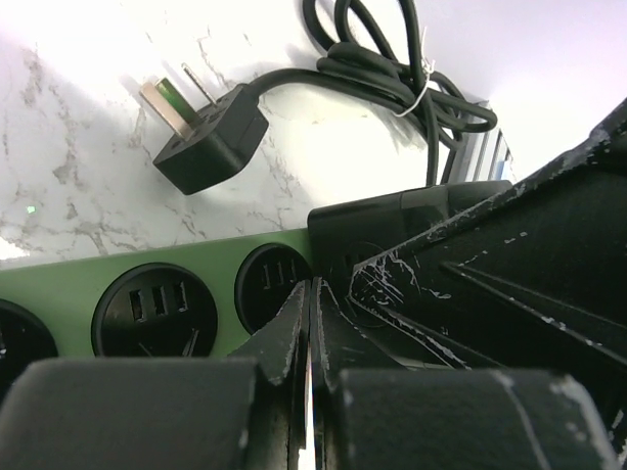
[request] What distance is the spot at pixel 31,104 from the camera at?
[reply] roughly 12.3 centimetres
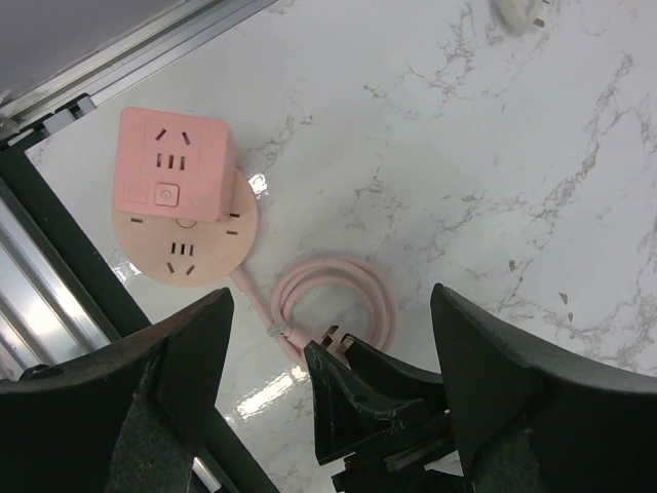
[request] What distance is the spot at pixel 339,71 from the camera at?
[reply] roughly 32.3 centimetres
